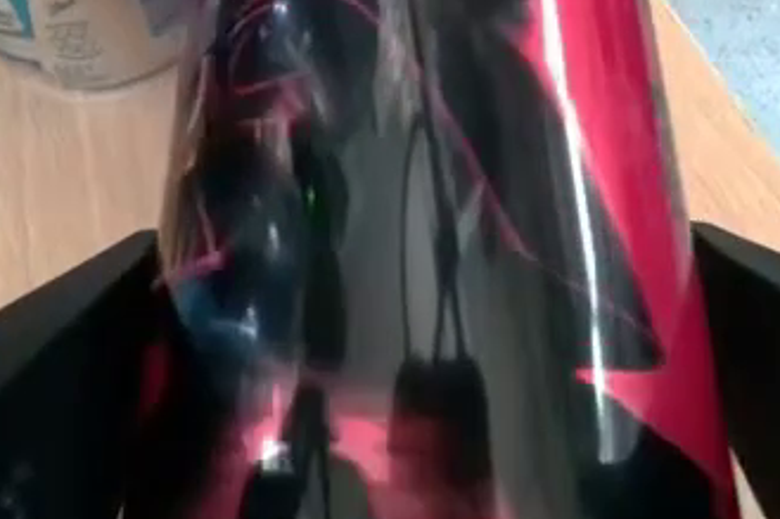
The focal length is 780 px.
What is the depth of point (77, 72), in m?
0.14
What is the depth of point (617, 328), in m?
0.07
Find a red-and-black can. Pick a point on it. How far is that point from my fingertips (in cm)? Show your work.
Where the fingertips would meet: pixel (426, 278), depth ≈ 10.9 cm
Red-and-black can: pixel (418, 171), depth ≈ 7.6 cm
Forward = object depth - fingertip depth = 7.6 - 10.9 = -3.3 cm
Right of the fingertips ≈ -0.4 cm
Down from the fingertips ≈ -1.6 cm
Distance = sqrt(forward^2 + right^2 + down^2) = sqrt((-3.3)^2 + (-0.4)^2 + (-1.6)^2) = 3.7 cm
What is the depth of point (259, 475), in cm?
7.1
